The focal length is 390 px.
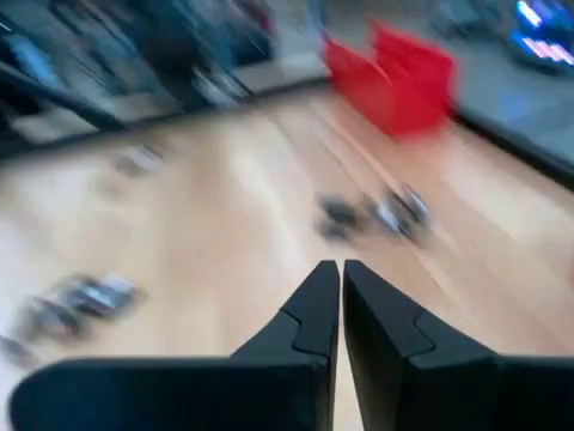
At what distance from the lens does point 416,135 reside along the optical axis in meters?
0.53

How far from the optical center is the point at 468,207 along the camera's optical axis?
0.40m

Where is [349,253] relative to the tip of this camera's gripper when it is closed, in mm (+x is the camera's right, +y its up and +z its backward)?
(46, -18, -267)

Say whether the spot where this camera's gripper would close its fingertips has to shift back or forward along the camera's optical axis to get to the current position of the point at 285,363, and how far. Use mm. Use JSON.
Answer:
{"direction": "back", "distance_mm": 74}

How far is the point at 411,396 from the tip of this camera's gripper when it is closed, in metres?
0.05

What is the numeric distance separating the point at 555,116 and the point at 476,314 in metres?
2.52

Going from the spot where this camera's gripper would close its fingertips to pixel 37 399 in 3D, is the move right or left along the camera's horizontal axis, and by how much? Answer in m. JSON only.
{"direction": "left", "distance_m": 0.039}

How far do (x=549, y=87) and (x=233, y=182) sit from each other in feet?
9.49

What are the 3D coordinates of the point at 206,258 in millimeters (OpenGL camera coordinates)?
(-82, -44, -402)

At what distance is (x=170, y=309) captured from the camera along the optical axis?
14.02 inches

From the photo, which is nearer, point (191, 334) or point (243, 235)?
point (191, 334)

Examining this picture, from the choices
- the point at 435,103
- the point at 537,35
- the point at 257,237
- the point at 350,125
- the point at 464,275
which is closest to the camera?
the point at 464,275

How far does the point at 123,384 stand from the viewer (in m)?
0.04

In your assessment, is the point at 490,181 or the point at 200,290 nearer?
the point at 200,290

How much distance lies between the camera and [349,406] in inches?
10.44

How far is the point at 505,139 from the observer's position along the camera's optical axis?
473mm

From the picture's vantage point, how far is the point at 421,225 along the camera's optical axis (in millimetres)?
387

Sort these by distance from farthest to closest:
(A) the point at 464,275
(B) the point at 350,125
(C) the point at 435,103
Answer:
(B) the point at 350,125 > (C) the point at 435,103 > (A) the point at 464,275

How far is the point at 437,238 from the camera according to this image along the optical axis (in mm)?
372

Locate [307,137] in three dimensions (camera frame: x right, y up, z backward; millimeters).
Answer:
(32, 117, -576)

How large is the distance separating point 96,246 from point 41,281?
0.206 ft

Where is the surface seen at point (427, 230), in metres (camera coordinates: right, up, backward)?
(0.142, -0.015, -0.382)

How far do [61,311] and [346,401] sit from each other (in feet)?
0.89

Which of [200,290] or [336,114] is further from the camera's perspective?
[336,114]

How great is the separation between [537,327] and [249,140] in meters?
0.45

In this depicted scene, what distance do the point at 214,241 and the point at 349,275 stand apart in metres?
0.34

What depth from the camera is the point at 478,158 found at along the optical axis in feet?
1.53
